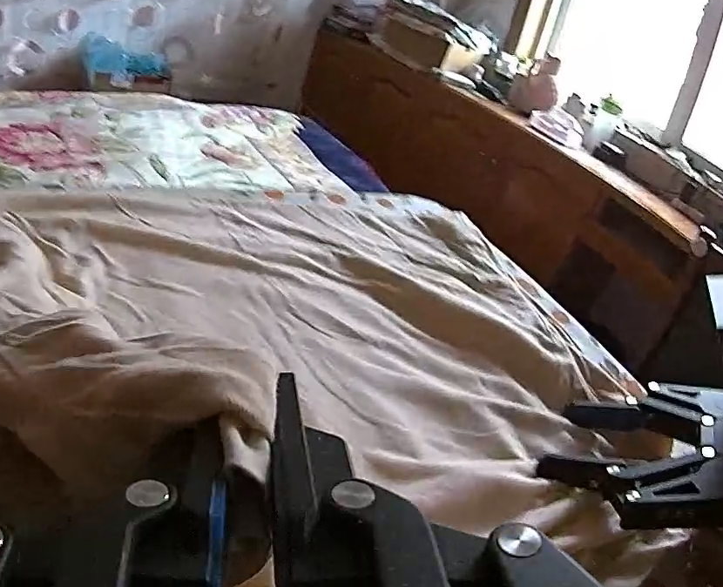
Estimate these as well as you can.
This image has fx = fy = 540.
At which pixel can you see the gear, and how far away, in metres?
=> I don't see any gear in this image.
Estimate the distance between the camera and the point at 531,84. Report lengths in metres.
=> ~1.61 m
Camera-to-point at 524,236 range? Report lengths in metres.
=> ~1.47 m
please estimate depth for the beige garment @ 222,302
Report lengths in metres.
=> ~0.29 m
